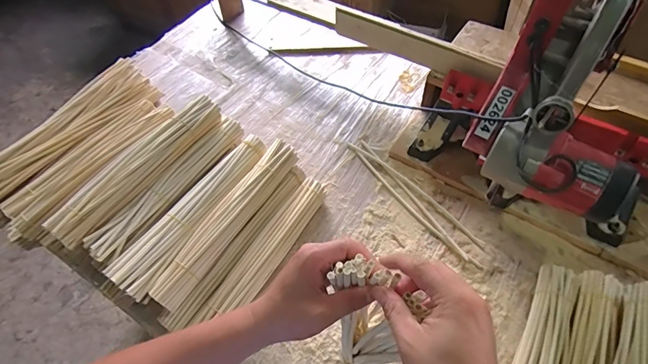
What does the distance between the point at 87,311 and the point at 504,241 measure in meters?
1.65

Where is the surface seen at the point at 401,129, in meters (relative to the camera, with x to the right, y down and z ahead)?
(0.193, -0.132, 0.943)

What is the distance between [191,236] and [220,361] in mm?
378

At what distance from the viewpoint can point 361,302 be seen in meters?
0.36

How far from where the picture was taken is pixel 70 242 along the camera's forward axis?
68.3 centimetres

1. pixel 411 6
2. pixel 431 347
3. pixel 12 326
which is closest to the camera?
pixel 431 347

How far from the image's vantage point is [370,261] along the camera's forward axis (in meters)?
0.35

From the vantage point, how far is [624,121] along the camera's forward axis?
69.2 centimetres

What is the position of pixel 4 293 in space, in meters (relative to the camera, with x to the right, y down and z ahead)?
(-1.464, 0.509, 1.728)

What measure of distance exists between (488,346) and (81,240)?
27.40 inches

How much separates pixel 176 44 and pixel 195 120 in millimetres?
537

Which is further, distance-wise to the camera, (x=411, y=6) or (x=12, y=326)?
(x=411, y=6)

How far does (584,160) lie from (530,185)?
7.8 cm

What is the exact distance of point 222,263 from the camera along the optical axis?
72.1cm

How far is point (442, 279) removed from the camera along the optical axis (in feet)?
1.01

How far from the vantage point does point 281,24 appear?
1.18 metres

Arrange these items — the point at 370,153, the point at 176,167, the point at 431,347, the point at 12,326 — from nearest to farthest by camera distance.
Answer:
1. the point at 431,347
2. the point at 176,167
3. the point at 370,153
4. the point at 12,326

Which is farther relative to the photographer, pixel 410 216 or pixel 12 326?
pixel 12 326

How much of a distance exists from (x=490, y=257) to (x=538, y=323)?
5.75 inches

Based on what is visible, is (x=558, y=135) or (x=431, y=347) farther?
(x=558, y=135)

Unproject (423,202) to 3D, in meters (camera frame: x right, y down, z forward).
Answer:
(0.214, 0.045, 0.815)

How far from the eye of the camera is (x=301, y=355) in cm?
67.5

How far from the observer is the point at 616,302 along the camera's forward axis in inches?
24.68
